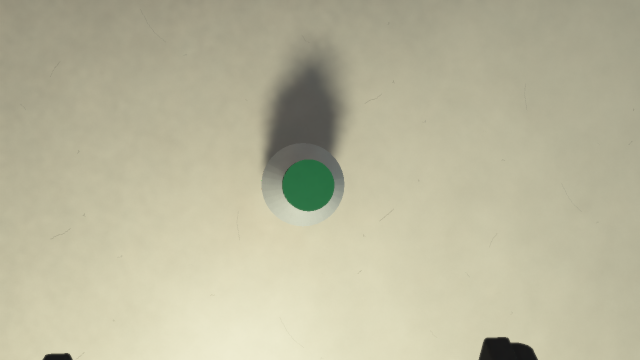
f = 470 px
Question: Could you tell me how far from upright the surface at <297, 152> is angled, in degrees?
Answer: approximately 31°

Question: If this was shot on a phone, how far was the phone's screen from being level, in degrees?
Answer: approximately 7°

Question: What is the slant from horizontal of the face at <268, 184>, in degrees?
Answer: approximately 59°

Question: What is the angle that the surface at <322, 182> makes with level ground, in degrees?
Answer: approximately 0°

